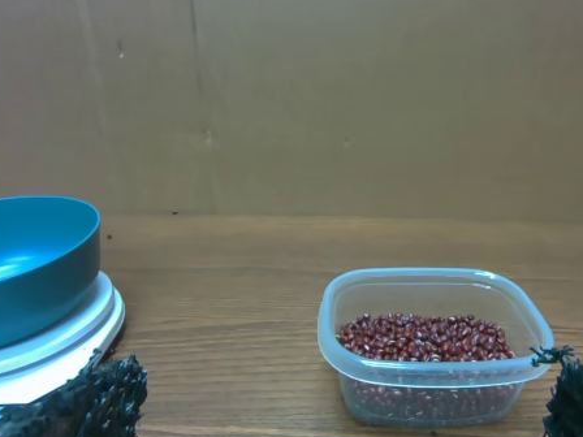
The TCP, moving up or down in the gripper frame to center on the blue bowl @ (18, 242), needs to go 10.6 cm down.
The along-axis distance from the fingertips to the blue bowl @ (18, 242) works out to 28.0 cm.
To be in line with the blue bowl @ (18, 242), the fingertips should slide 31.6 cm left.
